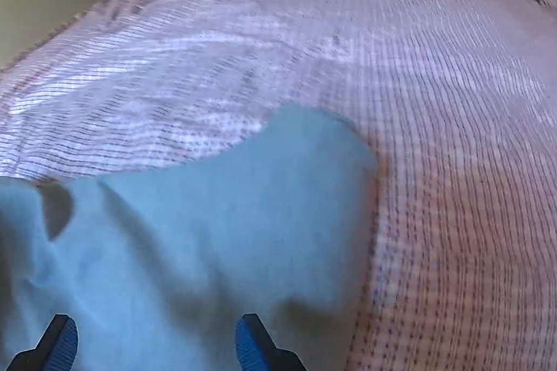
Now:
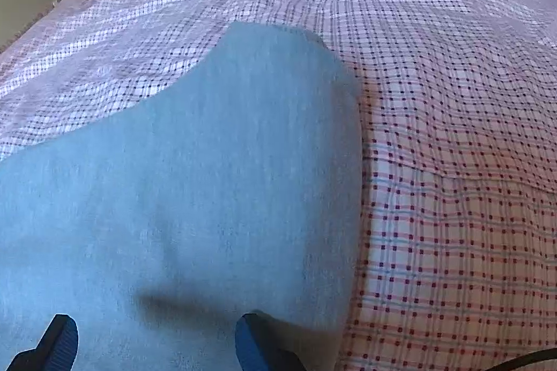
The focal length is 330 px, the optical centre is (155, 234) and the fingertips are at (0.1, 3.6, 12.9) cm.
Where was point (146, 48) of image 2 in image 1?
[179, 90]
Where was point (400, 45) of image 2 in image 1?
[411, 124]
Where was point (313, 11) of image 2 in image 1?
[336, 75]
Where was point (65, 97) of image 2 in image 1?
[97, 126]
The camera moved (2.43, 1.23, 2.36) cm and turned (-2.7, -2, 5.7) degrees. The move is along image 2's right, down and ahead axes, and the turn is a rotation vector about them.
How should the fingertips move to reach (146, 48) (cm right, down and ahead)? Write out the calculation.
Match in image 1: (179, 90)
Lens distortion: noticeable, but triangulation still works here
Corrected for the turn = (179, 90) rotated by (2.7, 2, -5.7) degrees = (176, 68)
Disparity in x = 176 - 146 = 30 px
Pixels from centre = 176 - 155 = 21 px
Depth = (focal length * move right - pixels from centre * move ahead) / disparity = (330 * 2.43 - 21 * 2.36) / 30 = (801.9 - 49.56) / 30 = 752.34 / 30 = 25.1 cm
Right of the camera: about -0.8 cm
Down from the camera: about -16.0 cm
From the fingertips = (right, down, depth) - fingertips = (-0.8, -16.0, 25.1) - (0.1, 3.6, 12.9) = (-0.9, -19.6, 12.2) cm
Between the fingers? no
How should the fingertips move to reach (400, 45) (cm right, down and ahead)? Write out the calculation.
Match in image 1: (411, 124)
Lens distortion: too large to triangulate
Estimated depth: about 13.3 cm
Right of the camera: about 14.9 cm
Down from the camera: about -11.5 cm
From the fingertips = (right, down, depth) - fingertips = (14.9, -11.5, 13.3) - (0.1, 3.6, 12.9) = (14.8, -15.1, 0.4) cm
Between the fingers? no
